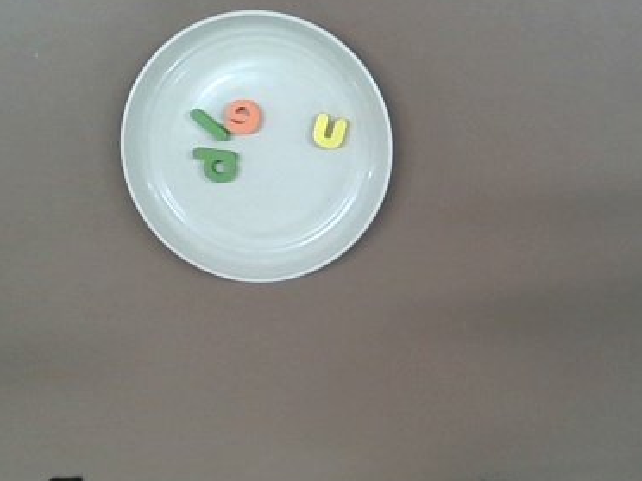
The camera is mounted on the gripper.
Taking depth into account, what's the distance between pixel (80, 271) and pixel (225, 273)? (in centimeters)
About 12.1cm.
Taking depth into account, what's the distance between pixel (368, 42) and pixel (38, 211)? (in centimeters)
About 28.6cm.
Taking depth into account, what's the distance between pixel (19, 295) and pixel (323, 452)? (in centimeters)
About 28.8cm.
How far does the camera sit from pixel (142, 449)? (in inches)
About 22.9in.
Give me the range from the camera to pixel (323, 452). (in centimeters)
About 58.3cm.
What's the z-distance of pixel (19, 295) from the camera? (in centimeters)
About 54.5cm.
